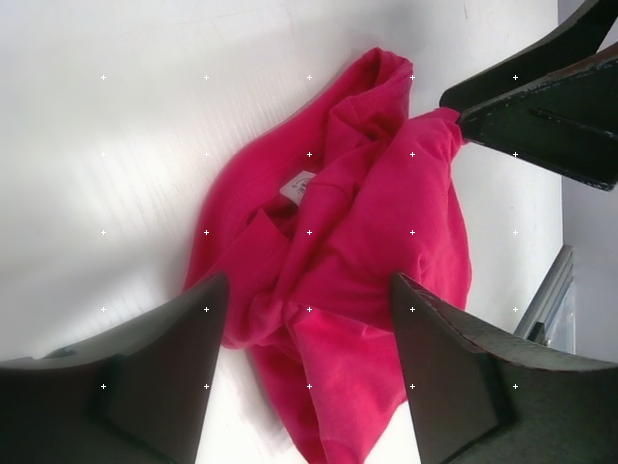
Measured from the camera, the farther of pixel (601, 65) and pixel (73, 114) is pixel (601, 65).
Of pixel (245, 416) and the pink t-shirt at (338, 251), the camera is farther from pixel (245, 416).
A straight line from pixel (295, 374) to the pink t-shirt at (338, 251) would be 79 mm long.
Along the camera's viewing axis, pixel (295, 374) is 201 mm out.
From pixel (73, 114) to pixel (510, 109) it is 214 mm.
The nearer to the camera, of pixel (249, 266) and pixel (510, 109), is pixel (249, 266).
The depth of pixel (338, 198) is 178 mm.
